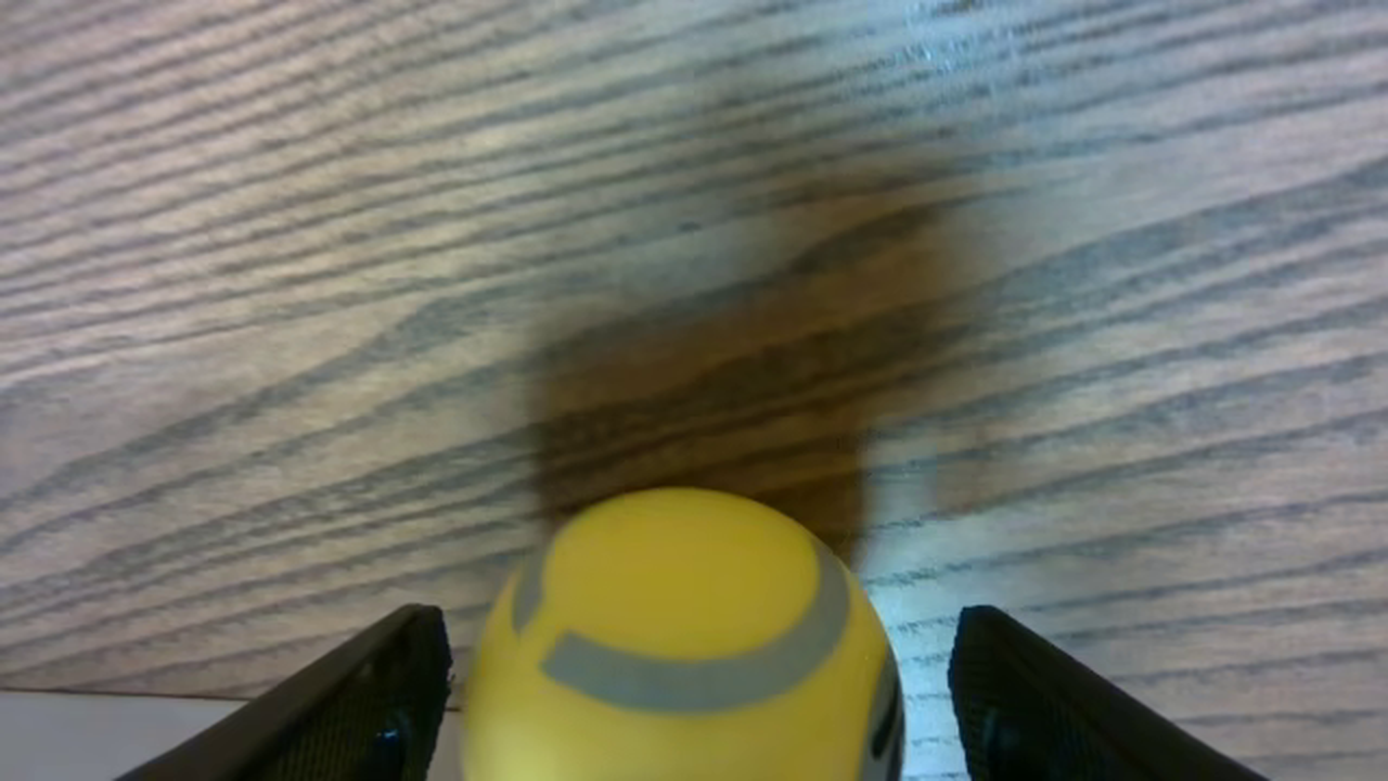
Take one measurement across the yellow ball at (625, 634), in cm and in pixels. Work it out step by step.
Physical size ≈ 4.9 cm
Edge pixels: (484, 634), (883, 634)
Apparent size = 883 - 484 = 399 px
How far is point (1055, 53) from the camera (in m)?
0.093
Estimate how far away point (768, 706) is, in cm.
7.5
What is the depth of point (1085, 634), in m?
0.114
